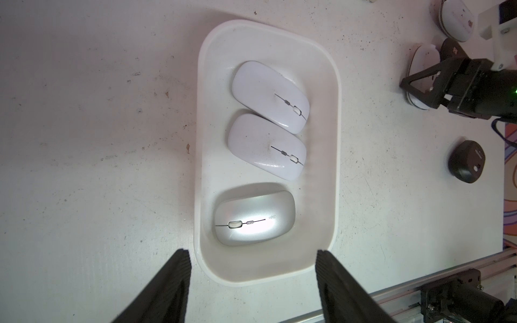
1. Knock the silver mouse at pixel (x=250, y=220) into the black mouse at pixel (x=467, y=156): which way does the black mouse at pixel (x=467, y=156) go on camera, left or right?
right
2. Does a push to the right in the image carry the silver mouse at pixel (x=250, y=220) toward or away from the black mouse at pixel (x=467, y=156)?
toward
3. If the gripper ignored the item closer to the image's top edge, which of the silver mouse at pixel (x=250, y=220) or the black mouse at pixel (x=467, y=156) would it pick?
the silver mouse
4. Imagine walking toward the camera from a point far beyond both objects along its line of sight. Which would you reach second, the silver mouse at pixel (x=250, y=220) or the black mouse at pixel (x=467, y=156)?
the silver mouse
